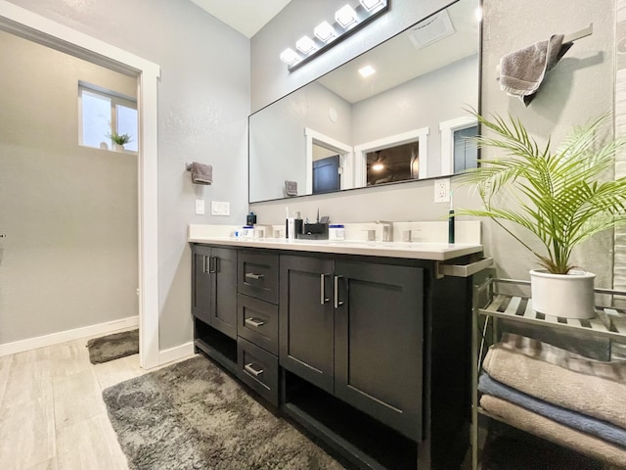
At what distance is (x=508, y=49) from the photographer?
1086 mm

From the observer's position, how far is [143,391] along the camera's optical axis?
1.42 metres

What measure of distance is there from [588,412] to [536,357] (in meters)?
0.20

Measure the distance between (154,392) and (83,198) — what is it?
1.87 metres

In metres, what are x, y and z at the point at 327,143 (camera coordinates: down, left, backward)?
(-0.63, -0.10, -1.72)

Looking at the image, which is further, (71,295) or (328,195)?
(71,295)

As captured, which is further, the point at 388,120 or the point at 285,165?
the point at 285,165

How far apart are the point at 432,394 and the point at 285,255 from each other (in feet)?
2.42

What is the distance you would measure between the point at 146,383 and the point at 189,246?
36.3 inches

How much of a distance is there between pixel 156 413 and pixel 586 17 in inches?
97.4

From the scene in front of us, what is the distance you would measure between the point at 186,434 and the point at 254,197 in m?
1.68

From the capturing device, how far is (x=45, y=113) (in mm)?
2064

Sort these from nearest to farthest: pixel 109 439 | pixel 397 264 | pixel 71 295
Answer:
pixel 397 264
pixel 109 439
pixel 71 295

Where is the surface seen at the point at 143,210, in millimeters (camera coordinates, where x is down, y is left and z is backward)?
(-169, 1152, -1692)

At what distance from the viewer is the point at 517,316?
0.80 meters

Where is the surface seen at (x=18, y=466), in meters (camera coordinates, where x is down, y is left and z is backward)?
(0.89, 1.14, -0.96)

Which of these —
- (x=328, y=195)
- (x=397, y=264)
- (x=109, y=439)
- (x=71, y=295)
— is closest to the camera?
(x=397, y=264)

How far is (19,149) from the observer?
1.95 m

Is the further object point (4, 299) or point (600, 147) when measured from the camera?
point (4, 299)

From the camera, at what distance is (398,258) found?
80 cm

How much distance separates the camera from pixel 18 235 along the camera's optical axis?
195 cm

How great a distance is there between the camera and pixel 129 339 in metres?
2.18

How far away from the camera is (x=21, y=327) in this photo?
1943mm
